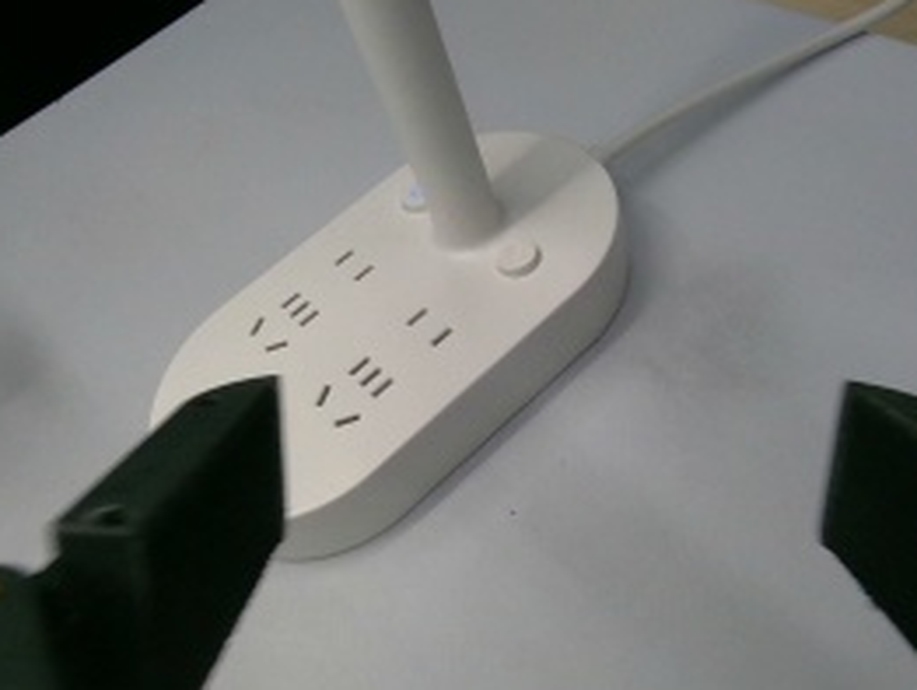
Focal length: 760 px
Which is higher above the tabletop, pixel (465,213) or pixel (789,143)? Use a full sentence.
The one that's higher is pixel (465,213).
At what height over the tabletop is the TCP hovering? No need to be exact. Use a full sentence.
The fingertips are 115 mm off the tabletop.
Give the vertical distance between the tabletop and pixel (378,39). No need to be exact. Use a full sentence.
Pixel (378,39) is 109 mm above the tabletop.
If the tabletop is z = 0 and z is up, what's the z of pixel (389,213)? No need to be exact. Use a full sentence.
Measured up from the tabletop, pixel (389,213) is at 30 mm.
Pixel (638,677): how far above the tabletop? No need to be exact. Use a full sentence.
Pixel (638,677) is 0 mm above the tabletop.
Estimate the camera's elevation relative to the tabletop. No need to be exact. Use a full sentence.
The lens's height over the tabletop is 209 mm.
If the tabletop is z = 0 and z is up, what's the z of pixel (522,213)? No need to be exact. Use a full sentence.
Measured up from the tabletop, pixel (522,213) is at 30 mm.
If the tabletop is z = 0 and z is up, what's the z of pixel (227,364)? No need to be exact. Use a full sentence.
Measured up from the tabletop, pixel (227,364) is at 30 mm.
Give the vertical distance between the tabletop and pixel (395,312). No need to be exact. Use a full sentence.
Pixel (395,312) is 30 mm above the tabletop.
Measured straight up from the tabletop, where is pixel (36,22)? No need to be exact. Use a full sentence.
Measured up from the tabletop, pixel (36,22) is at 18 mm.
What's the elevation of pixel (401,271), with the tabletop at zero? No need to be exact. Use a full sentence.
Pixel (401,271) is 31 mm above the tabletop.
